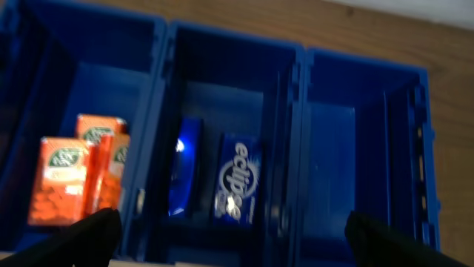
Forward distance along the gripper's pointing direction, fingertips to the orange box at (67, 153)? approximately 3.2 in
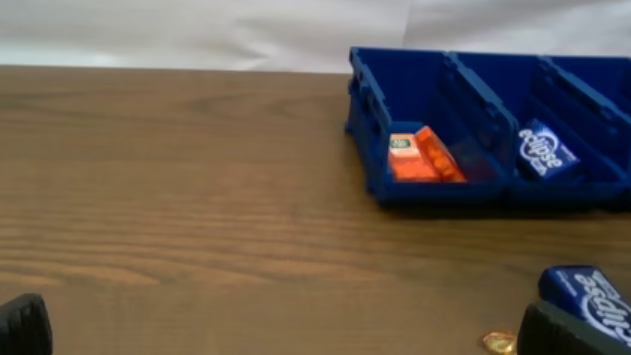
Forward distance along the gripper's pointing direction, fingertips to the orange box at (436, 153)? approximately 12.2 in
